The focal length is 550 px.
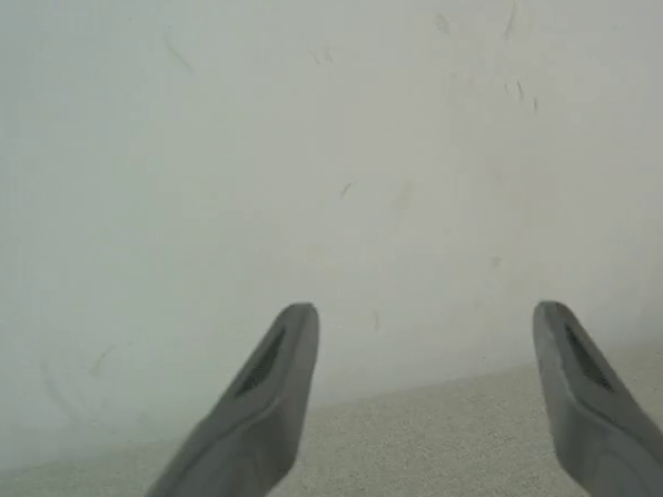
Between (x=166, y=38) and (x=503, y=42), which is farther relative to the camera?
(x=503, y=42)

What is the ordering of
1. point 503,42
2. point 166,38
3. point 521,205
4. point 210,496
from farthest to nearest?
1. point 521,205
2. point 503,42
3. point 166,38
4. point 210,496

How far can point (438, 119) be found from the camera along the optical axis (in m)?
0.462

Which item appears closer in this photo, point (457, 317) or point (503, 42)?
point (503, 42)

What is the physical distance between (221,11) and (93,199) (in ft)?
0.528

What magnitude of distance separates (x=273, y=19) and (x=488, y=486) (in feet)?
1.122

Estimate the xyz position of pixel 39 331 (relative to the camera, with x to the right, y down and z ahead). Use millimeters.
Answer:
(-213, 62, 455)

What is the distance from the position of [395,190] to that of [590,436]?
0.413 meters

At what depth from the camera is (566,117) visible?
48.8cm

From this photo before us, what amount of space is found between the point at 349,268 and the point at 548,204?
0.208 m

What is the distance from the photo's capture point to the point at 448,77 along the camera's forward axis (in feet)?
1.478

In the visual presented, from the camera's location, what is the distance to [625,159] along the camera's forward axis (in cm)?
52.0

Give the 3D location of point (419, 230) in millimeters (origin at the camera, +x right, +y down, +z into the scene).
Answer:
(79, -15, 497)

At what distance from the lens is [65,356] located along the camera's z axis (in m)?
0.466

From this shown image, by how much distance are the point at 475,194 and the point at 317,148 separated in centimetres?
15.2

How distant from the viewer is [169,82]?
1.349 ft

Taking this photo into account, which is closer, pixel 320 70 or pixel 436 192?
pixel 320 70

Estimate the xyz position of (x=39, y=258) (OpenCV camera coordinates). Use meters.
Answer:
(-0.204, 0.007, 0.436)

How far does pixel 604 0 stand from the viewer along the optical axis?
0.455 m

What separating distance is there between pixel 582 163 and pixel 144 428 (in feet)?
1.523

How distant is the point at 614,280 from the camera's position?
57.5cm

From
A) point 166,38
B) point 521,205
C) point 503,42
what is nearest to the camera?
point 166,38

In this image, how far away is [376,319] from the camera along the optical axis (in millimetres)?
519
